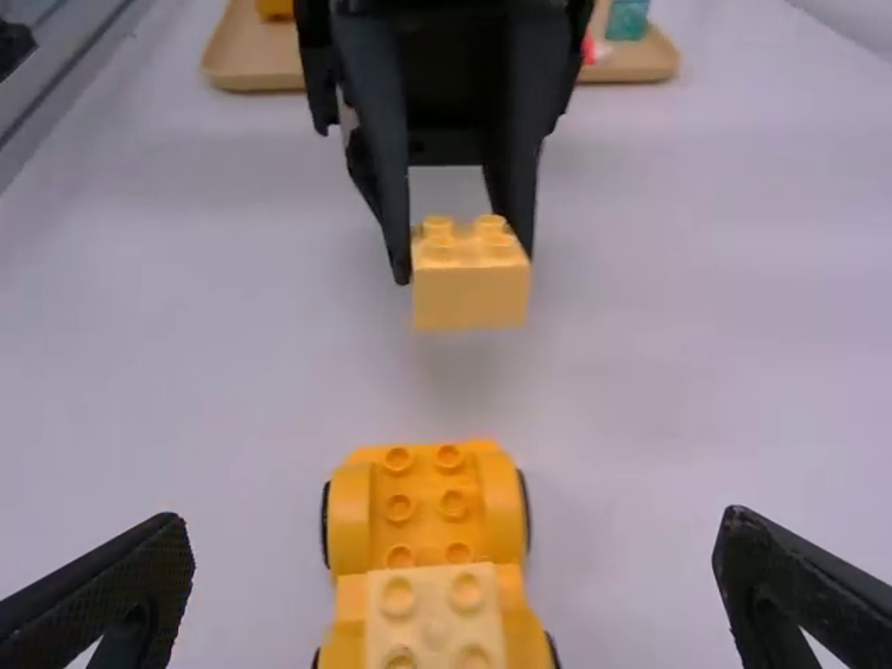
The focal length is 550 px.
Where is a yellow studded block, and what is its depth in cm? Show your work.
Position in the image: (468, 271)
Edges: (413, 273), (529, 270)
Size in the image = √((529 − 413)² + (273 − 270)²) = 116 px
True size ≈ 3.2 cm
Distance from the camera = focal length × true size ÷ size in the image = 550 × 3.2 ÷ 116 = 15.2 cm
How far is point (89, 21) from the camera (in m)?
0.448
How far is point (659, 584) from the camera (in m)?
0.174
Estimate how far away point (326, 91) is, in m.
0.208
